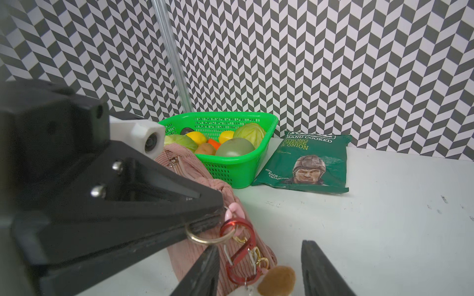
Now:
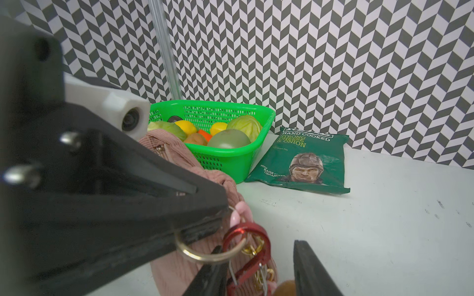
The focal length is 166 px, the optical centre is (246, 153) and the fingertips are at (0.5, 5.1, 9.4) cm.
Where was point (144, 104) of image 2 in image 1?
[161, 129]
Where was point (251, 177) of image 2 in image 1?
[257, 181]
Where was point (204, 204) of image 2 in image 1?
[205, 205]
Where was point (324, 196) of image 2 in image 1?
[326, 196]
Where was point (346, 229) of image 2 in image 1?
[346, 226]
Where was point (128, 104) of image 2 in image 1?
[149, 131]
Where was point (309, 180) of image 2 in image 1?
[311, 182]
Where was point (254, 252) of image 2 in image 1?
[245, 241]
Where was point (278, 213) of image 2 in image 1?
[282, 213]
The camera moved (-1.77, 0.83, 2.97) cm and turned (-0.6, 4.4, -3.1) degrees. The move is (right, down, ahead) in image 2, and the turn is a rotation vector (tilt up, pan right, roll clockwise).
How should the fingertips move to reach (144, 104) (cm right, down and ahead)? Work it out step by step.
In image 1: (161, 129)
Lens distortion: small, but non-square pixels can throw off triangulation
Estimated depth ≈ 12.2 cm
Right of the camera ≈ -7.6 cm
Down from the camera ≈ -3.4 cm
Offset = (right, down, depth) - fingertips = (-7.6, -3.4, 12.2) - (0.5, 5.1, 9.4) = (-8.1, -8.5, 2.8) cm
Is that point where the fingertips would close? no
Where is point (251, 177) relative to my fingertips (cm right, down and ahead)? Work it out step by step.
In image 1: (257, 181)
Lens distortion: small
Corrected for the turn = (257, 181) rotated by (0.6, -4.4, 3.1) degrees = (243, 179)
Shift in x = 243 - 251 = -8 px, too small to triangulate
Estimated depth ≈ 33.9 cm
Right of the camera ≈ 1.1 cm
Down from the camera ≈ 4.5 cm
Offset = (right, down, depth) - fingertips = (1.1, 4.5, 33.9) - (0.5, 5.1, 9.4) = (0.6, -0.6, 24.5) cm
Is that point where the fingertips would close? no
